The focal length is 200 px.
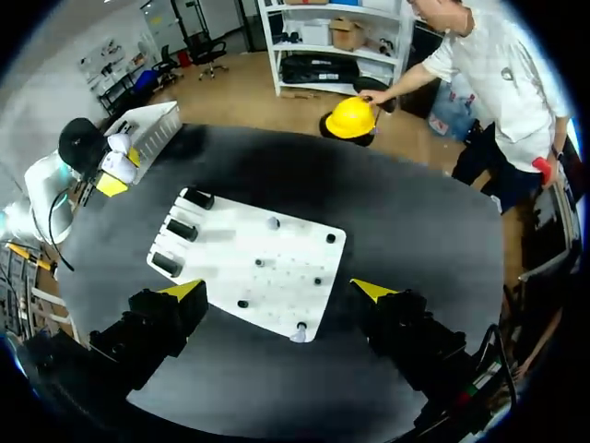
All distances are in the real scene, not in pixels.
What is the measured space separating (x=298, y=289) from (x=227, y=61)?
3.955m

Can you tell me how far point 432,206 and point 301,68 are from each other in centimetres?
180.9

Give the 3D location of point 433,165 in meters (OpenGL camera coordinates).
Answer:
(1.168, 0.387, -1.162)

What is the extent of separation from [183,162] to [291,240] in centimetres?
30.2

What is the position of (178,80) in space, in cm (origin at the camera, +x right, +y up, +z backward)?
(-199.5, 253.5, -262.9)

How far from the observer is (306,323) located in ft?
0.713

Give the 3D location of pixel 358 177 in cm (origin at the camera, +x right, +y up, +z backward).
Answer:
(12.6, 6.4, -31.3)

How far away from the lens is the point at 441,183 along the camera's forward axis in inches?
11.39

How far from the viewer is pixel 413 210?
27.4 cm

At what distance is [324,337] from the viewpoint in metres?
0.211

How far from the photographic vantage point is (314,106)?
160.4 centimetres

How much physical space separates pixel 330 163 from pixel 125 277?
0.450m

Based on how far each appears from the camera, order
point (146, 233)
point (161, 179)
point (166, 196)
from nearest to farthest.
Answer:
point (146, 233) < point (166, 196) < point (161, 179)

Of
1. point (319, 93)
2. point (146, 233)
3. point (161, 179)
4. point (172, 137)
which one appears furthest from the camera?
point (319, 93)

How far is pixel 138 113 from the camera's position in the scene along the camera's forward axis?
46.7cm

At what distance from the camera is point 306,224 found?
27.8 cm

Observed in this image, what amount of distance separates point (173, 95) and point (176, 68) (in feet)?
6.532

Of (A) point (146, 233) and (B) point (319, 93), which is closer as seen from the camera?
(A) point (146, 233)

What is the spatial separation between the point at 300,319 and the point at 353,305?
0.490 ft

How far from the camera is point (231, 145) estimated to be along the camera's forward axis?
0.387m

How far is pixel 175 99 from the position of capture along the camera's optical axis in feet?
7.139

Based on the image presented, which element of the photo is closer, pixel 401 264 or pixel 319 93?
pixel 401 264

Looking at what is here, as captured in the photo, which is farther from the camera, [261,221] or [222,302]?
[261,221]
